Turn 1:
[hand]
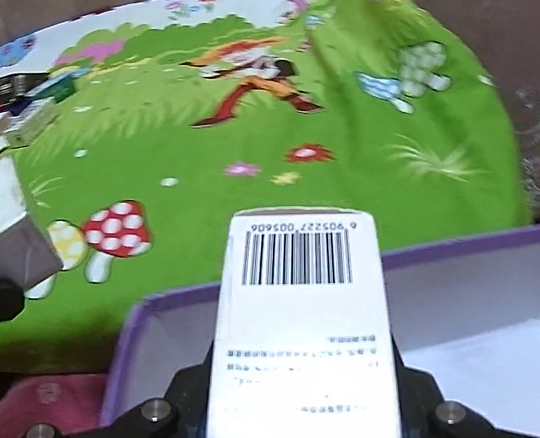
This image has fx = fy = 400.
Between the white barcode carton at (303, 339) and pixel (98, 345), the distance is 18.5 cm.
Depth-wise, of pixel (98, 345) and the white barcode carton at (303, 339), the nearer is the white barcode carton at (303, 339).
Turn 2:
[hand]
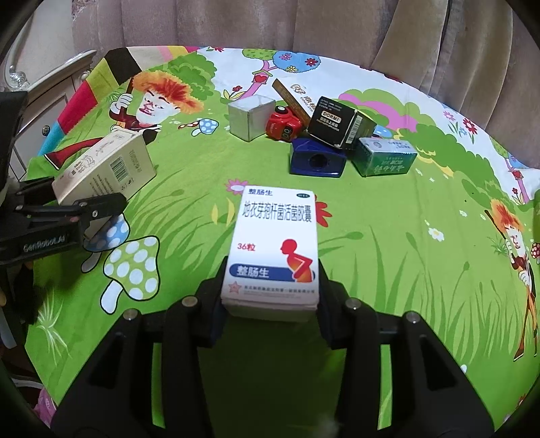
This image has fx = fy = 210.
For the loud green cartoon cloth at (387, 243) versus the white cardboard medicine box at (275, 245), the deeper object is the loud green cartoon cloth.
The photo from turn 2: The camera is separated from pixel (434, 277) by 11.8 cm.
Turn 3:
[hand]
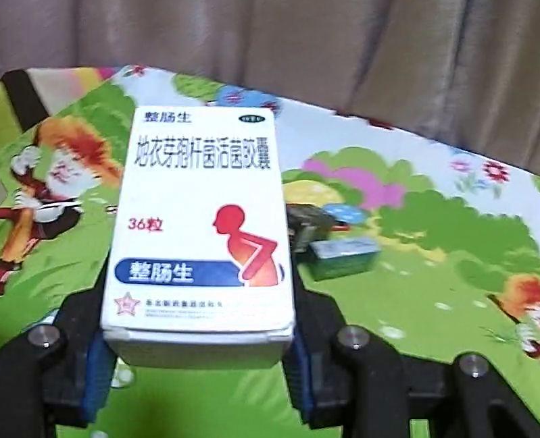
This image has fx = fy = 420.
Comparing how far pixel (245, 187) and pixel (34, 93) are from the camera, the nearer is pixel (245, 187).
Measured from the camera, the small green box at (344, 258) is 40.4 cm away.
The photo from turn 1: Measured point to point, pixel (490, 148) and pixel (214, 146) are 21.5 cm apart.
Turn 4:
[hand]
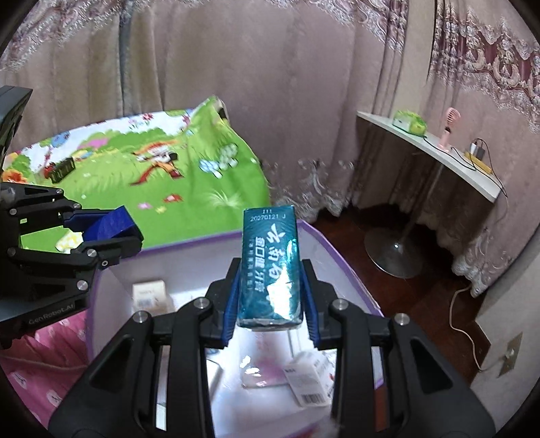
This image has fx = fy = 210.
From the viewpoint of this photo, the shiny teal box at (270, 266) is 10.1 cm away.
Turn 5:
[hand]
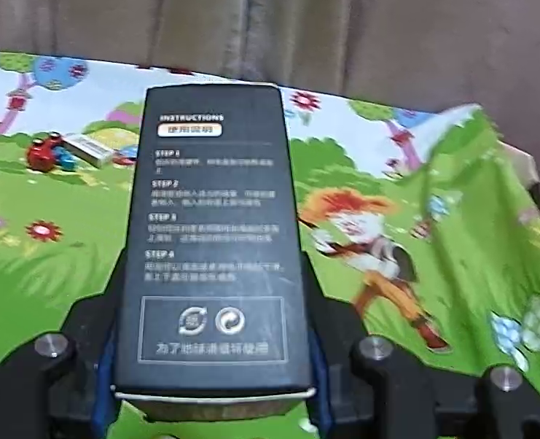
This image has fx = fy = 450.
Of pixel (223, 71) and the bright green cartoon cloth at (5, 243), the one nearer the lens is the bright green cartoon cloth at (5, 243).
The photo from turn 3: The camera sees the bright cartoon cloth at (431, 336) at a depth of 36.7 cm.
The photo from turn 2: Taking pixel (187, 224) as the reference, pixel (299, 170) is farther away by 3.8 cm.
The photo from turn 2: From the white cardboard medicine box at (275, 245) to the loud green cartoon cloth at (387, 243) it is 9.9 cm.
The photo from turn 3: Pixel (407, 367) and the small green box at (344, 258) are 32.5 cm apart.
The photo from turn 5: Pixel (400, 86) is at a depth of 67.4 cm.
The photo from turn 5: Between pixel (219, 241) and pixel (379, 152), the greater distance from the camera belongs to pixel (379, 152).
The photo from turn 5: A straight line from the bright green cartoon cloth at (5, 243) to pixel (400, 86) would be 59.8 cm long.
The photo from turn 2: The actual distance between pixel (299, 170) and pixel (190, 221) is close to 10.4 cm.
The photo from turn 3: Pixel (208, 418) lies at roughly 27.3 cm from the camera.
